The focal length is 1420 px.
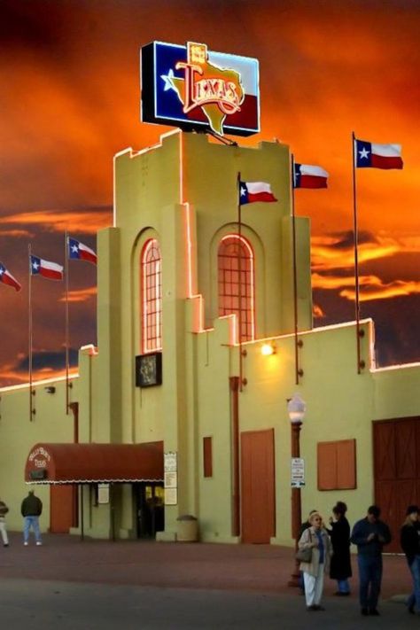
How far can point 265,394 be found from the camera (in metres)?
43.9

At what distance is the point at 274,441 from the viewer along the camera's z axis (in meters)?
43.4

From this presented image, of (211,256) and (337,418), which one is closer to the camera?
(337,418)

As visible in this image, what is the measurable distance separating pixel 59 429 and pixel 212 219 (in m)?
11.9

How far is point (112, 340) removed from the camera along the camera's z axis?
2018 inches

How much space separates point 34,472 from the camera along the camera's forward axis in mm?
48469

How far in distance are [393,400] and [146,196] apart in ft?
50.8

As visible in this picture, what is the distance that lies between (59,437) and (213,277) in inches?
426

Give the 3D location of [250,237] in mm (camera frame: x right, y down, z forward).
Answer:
(1420, -2715, 49938)

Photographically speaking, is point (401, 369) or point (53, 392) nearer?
point (401, 369)

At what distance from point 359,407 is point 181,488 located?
942cm

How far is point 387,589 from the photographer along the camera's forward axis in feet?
87.2

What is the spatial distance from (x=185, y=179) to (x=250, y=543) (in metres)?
12.8

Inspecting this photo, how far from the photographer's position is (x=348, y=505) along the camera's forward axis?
40.0 meters

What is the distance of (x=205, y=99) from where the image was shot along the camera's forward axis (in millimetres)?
50781

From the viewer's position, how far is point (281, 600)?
24.7 metres

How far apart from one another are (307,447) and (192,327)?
7.51m

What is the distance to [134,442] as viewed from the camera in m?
50.7

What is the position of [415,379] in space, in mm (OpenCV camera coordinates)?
(5451, 1719, 37688)

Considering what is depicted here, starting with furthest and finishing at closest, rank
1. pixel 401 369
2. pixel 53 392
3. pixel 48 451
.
pixel 53 392, pixel 48 451, pixel 401 369

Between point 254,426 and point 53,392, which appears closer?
point 254,426

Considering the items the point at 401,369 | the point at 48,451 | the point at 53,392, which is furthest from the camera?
the point at 53,392

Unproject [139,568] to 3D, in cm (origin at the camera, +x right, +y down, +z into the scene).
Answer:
(-166, 596, 3338)
